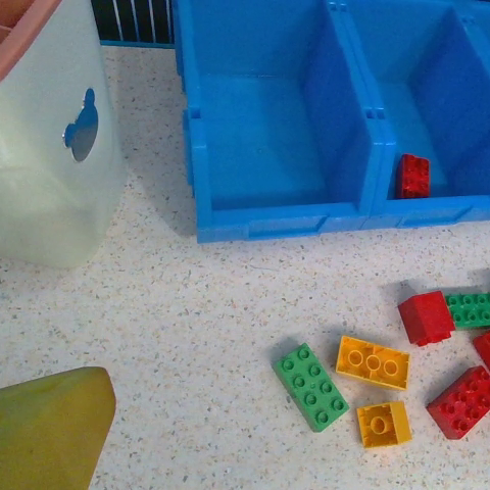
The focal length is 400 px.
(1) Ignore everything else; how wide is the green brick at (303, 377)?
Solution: around 33 mm
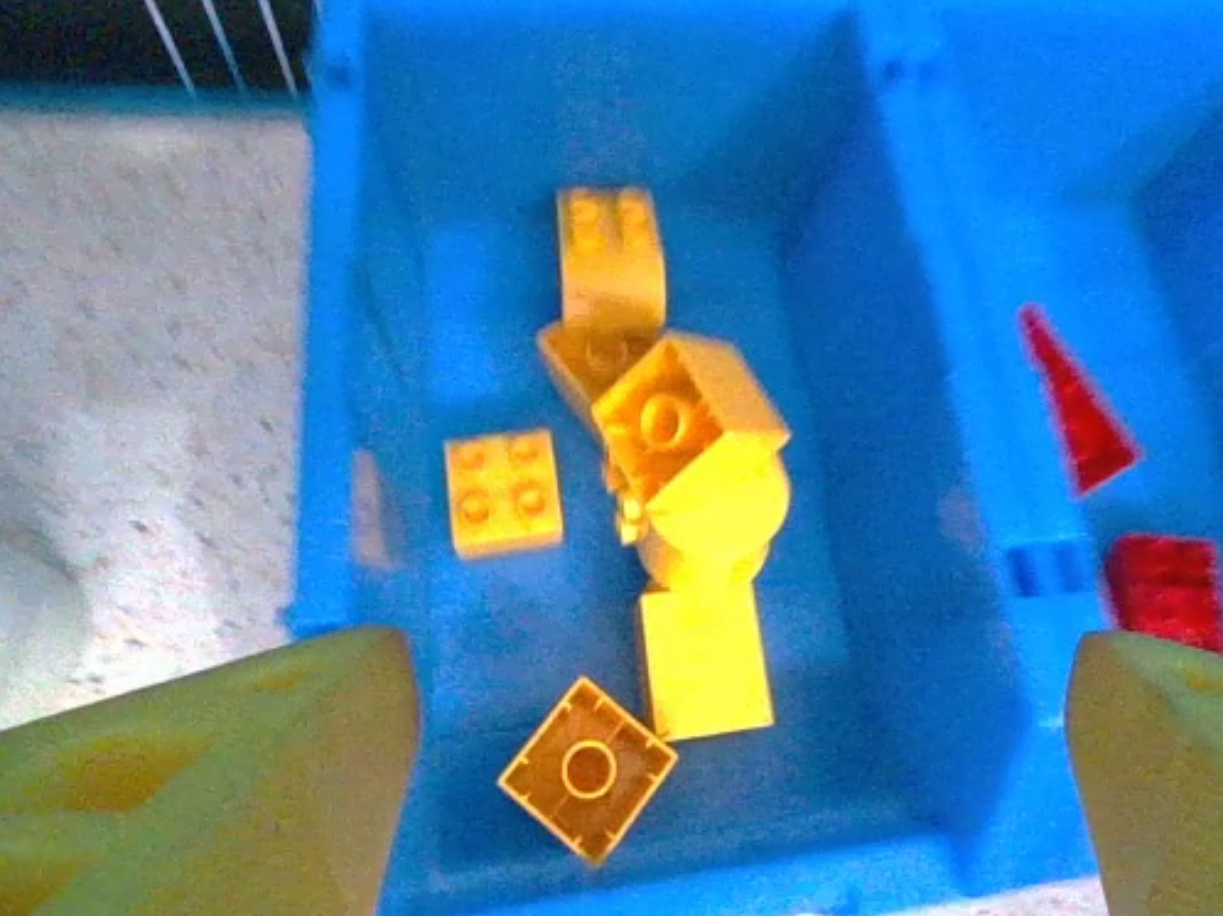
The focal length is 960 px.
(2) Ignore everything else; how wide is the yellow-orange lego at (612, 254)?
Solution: around 31 mm
